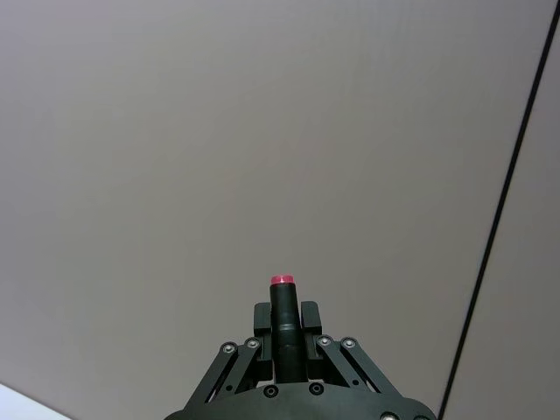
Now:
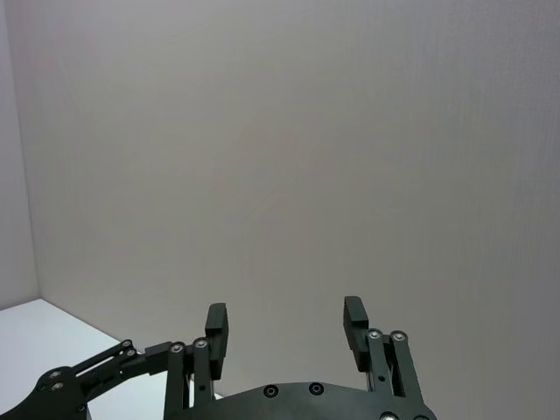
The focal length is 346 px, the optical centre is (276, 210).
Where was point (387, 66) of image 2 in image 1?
[211, 109]
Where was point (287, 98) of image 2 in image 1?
[128, 114]
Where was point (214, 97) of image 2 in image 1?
[60, 93]
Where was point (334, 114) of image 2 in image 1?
[166, 139]
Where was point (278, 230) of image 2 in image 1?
[108, 235]
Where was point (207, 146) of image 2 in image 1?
[49, 140]
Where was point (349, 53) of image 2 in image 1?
[184, 89]
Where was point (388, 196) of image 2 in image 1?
[201, 220]
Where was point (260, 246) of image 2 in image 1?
[90, 248]
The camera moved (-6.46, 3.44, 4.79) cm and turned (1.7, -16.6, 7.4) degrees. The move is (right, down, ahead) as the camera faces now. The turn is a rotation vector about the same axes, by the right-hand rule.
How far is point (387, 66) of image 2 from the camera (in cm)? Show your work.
Same point in image 1: (211, 109)
Lens distortion: small
Corrected for the turn = (211, 109) rotated by (-1.7, 16.6, -7.4) degrees = (300, 124)
Shift in x = 300 - 387 = -87 px
Pixels from centre = 300 - 276 = 24 px
Depth = (focal length × move right - pixels from centre × move ahead) / shift = (346 × (-6.46) - 24 × 4.79) / (-87) = (-2235.16 - 114.96) / (-87) = -2350.12 / (-87) = 27.0 cm
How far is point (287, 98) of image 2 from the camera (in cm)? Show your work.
Same point in image 1: (128, 114)
Lens distortion: small
Corrected for the turn = (128, 114) rotated by (-1.7, 16.6, -7.4) degrees = (227, 144)
Shift in x = 227 - 287 = -60 px
Pixels from centre = 227 - 276 = -49 px
Depth = (focal length × move right - pixels from centre × move ahead) / shift = (346 × (-6.46) - (-49) × 4.79) / (-60) = (-2235.16 - (-234.71)) / (-60) = -2000.45 / (-60) = 33.3 cm
